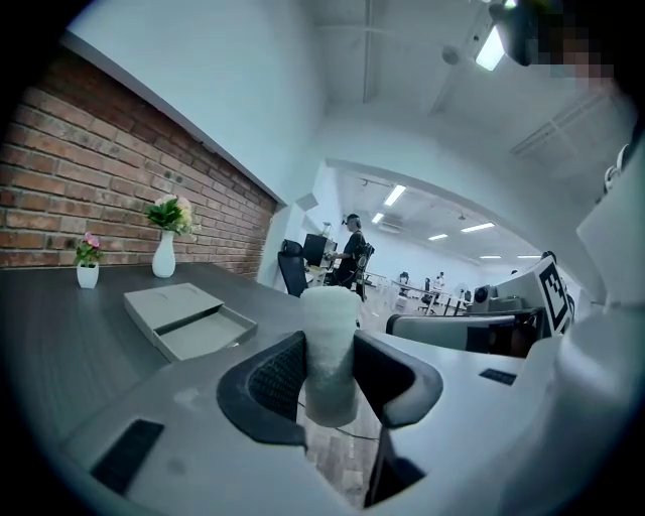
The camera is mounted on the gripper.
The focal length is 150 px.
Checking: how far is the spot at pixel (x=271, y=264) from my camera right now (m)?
~1.587m
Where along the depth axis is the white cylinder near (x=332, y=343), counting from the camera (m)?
~0.084m
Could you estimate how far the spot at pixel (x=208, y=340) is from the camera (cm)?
~29.7cm
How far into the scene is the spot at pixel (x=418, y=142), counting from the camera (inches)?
~56.6in
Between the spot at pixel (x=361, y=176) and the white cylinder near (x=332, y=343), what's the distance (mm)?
~3893mm
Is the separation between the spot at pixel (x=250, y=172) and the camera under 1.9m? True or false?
true
